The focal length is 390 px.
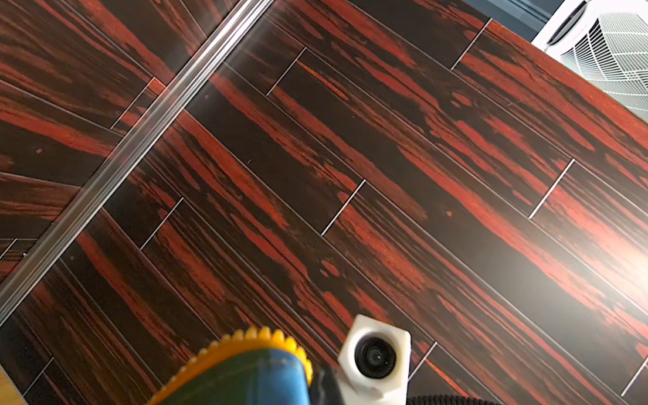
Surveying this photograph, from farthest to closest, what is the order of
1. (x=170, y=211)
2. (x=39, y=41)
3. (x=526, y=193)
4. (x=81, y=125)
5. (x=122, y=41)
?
(x=170, y=211) → (x=526, y=193) → (x=81, y=125) → (x=122, y=41) → (x=39, y=41)

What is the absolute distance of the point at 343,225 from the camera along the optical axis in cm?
64.5

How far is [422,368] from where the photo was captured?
2.016 ft

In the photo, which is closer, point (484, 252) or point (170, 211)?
point (484, 252)

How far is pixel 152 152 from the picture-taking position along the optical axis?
0.697 m

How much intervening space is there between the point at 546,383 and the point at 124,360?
25.37 inches

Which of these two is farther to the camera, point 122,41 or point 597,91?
point 597,91

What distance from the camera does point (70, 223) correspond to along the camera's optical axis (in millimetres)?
672

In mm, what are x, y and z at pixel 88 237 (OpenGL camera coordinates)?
(-422, -58, -688)

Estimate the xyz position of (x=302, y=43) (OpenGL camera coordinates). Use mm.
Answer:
(-39, 271, -692)

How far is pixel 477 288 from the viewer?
620 millimetres

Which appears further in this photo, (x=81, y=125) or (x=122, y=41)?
(x=81, y=125)

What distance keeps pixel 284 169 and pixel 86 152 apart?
0.326 m

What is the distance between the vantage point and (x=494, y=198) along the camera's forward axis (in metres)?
0.630

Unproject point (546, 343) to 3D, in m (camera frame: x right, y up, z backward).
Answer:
(0.316, -0.185, -0.607)

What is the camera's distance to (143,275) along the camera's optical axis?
66.9 centimetres

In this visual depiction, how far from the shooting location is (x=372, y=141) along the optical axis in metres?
0.656

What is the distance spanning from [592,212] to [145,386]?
2.423 ft

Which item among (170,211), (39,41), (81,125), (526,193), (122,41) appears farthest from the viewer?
(170,211)

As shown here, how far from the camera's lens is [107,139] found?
0.642m

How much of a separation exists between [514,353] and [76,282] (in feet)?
2.337

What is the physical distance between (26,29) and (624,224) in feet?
2.709

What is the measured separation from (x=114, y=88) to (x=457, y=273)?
0.585m
